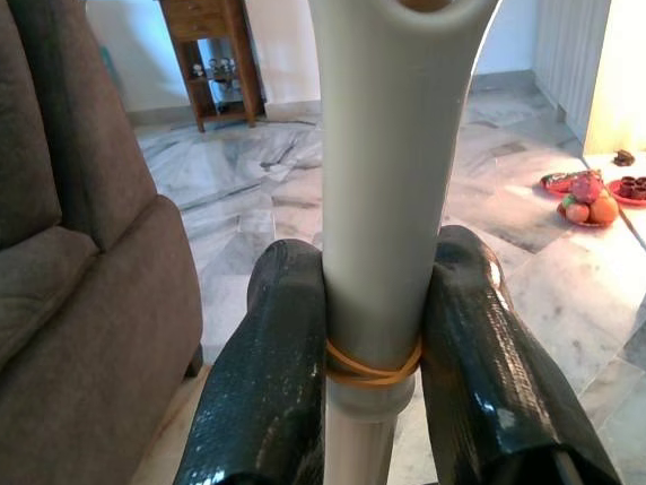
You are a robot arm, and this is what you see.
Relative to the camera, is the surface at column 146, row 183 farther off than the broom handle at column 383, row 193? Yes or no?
yes
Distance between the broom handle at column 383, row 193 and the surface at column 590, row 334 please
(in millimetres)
about 1138 millimetres
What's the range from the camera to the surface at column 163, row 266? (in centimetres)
about 83.7 centimetres
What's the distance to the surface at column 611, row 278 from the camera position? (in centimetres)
about 114.9 centimetres
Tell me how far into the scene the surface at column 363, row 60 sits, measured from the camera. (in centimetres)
about 6.0 centimetres
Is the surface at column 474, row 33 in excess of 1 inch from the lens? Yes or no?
yes
